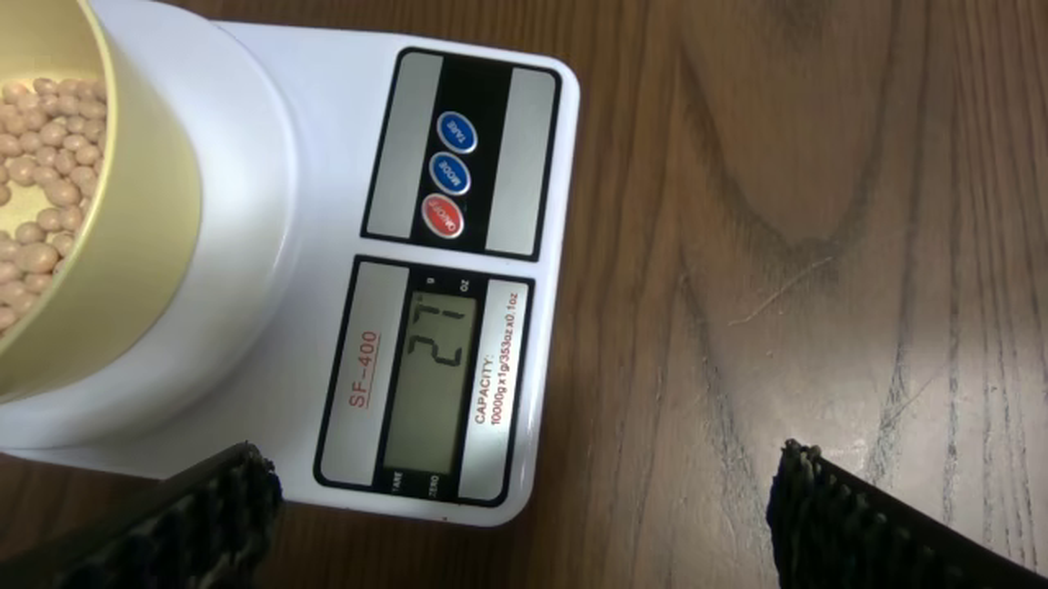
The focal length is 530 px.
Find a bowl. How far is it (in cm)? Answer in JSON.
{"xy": [103, 301], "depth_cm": 11.4}
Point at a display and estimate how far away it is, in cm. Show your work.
Location: (438, 334)
Endpoints: (417, 470), (444, 295)
Apparent span = sqrt((444 - 417)**2 + (470 - 295)**2) = 177 px
Real span ~ 5.1 cm
Depth = focal length * real span / apparent span = 530 * 5.1 / 177 = 15.3 cm
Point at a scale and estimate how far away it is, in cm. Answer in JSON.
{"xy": [344, 349], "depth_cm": 15.8}
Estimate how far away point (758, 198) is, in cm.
18.1
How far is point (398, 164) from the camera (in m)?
0.17
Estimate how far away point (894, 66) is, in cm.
18.9
